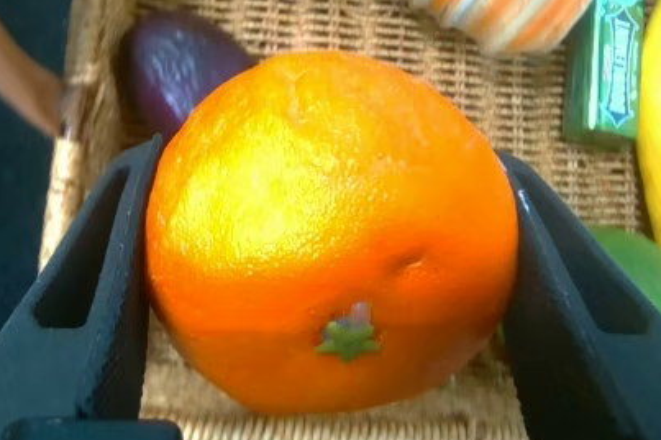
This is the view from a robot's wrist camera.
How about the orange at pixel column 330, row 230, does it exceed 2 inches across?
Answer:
Yes
